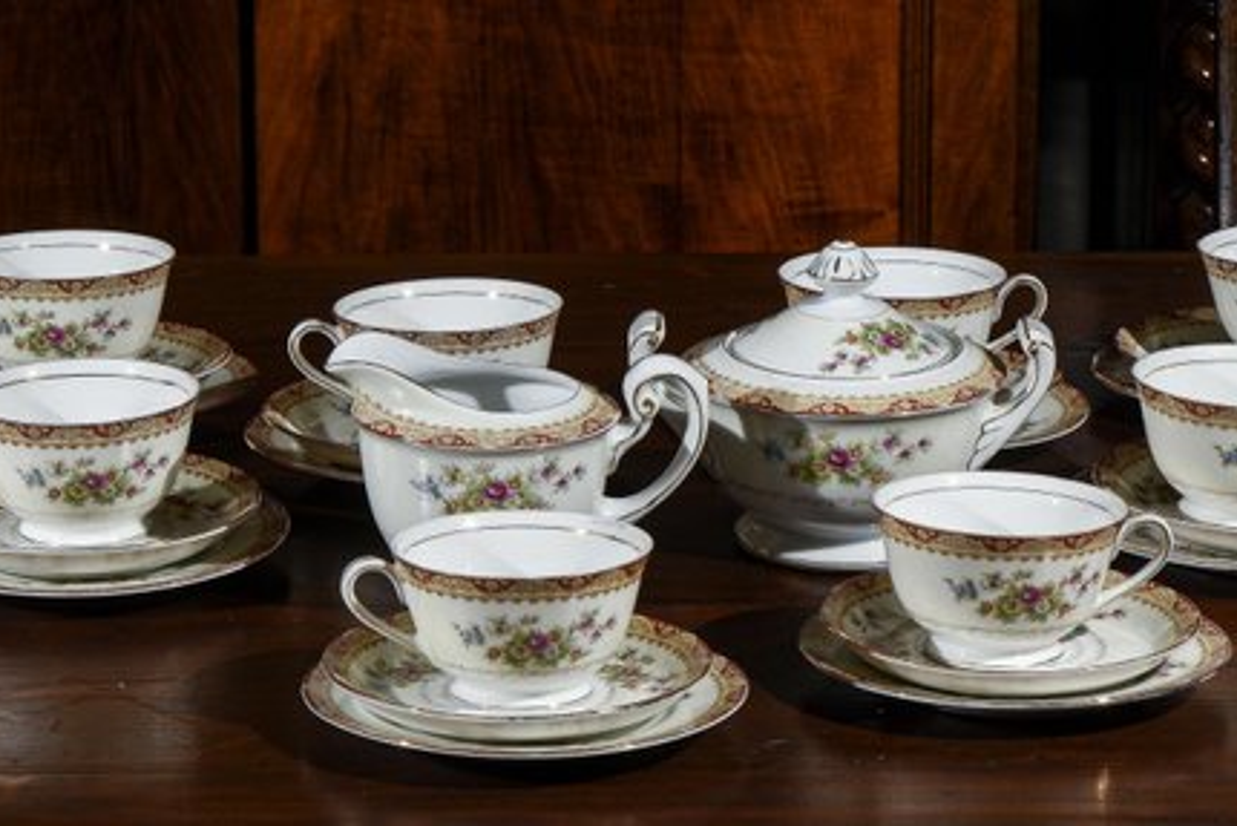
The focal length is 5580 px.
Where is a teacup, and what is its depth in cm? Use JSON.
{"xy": [510, 600], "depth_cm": 223.3}
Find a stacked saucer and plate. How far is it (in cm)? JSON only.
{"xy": [1011, 600], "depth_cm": 230.0}
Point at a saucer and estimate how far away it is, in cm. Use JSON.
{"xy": [619, 741], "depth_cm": 222.7}
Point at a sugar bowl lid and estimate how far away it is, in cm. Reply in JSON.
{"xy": [844, 352], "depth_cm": 254.4}
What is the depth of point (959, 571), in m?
2.299
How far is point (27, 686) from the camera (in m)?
2.348
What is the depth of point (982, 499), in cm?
240.6
